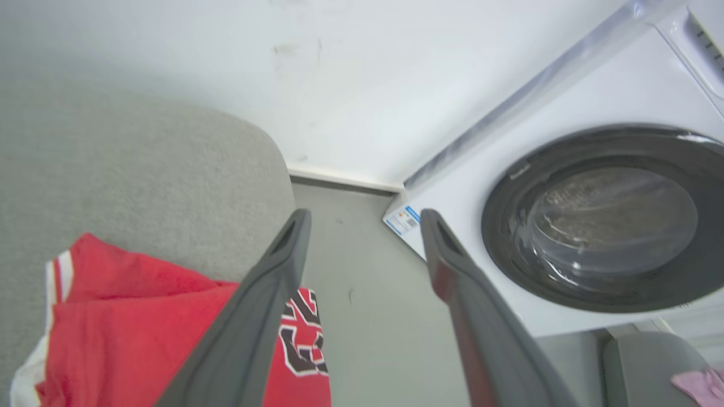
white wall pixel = column 339, row 85
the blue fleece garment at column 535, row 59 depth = Not in the image.
